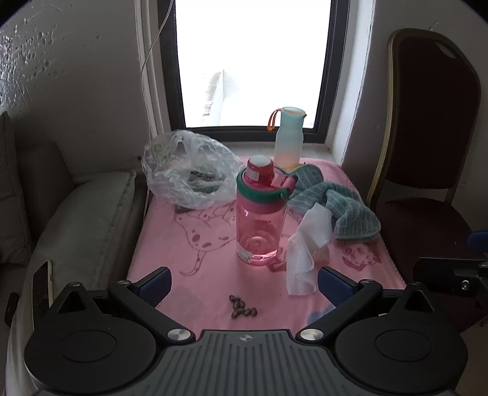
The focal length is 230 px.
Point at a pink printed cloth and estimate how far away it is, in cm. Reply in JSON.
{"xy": [195, 244], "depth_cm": 40.6}
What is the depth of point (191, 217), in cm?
45.2
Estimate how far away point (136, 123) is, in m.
0.49
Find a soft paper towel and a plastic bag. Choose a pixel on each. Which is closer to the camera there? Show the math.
Soft paper towel: pixel (314, 231), depth ≈ 37.3 cm
Plastic bag: pixel (194, 174), depth ≈ 49.9 cm
Compare the depths: 37.3 < 49.9
Closer to the camera: soft paper towel
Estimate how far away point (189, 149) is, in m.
0.49
